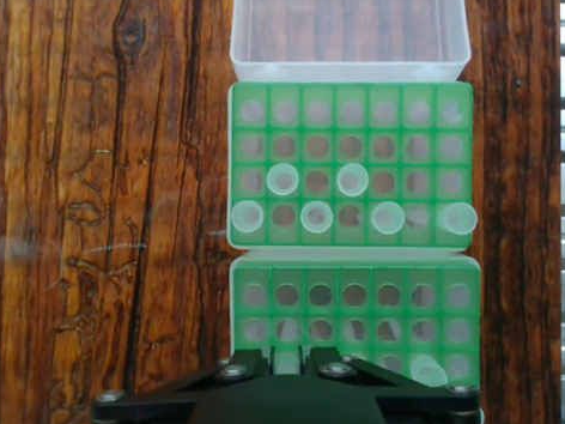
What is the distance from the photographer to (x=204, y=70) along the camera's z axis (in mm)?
405

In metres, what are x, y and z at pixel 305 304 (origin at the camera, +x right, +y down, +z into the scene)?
(0.011, 0.045, 0.264)

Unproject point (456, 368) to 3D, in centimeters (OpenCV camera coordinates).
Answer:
(8.4, 7.6, 26.2)

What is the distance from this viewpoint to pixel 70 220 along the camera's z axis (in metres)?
0.409

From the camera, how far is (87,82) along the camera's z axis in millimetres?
408

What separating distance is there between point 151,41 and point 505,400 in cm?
37.4

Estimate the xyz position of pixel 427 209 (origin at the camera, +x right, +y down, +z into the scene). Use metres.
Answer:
(0.071, -0.001, 0.263)

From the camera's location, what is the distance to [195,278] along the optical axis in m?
0.406

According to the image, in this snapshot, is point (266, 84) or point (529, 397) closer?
point (266, 84)

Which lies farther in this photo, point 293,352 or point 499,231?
point 499,231

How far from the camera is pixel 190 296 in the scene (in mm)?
406

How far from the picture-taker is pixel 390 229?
255mm

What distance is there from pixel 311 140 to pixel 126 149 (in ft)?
0.631

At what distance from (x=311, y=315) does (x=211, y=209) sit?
0.542 feet

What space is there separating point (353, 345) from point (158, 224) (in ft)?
0.655

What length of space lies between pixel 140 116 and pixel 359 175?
0.213 metres

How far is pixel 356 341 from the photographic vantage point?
263 mm

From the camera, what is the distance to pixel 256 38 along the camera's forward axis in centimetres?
39.6

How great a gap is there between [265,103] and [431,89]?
8.3 cm

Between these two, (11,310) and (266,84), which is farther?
(11,310)

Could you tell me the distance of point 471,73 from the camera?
39.6cm
